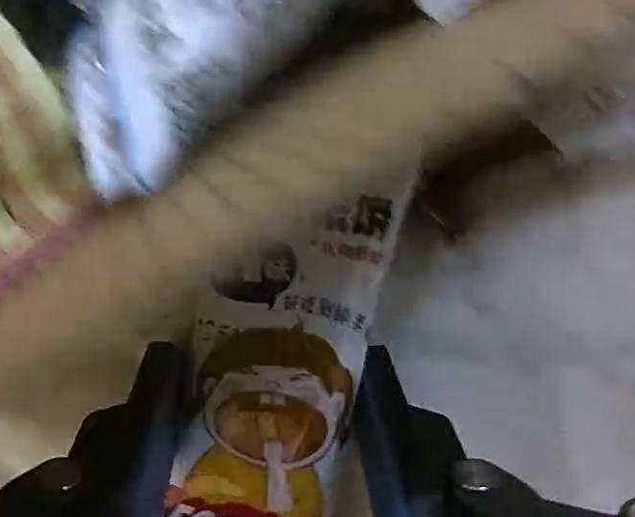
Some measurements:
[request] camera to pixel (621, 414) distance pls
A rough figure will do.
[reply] The camera is 12 centimeters from pixel (621, 414).
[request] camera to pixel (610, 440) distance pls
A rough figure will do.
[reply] The camera is 12 centimeters from pixel (610, 440).
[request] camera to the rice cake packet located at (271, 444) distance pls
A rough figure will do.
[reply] The camera is 10 centimeters from the rice cake packet located at (271, 444).
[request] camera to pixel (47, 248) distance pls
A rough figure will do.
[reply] The camera is 6 centimeters from pixel (47, 248).
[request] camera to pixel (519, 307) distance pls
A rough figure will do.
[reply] The camera is 12 centimeters from pixel (519, 307).
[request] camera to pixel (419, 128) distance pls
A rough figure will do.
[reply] The camera is 7 centimeters from pixel (419, 128).
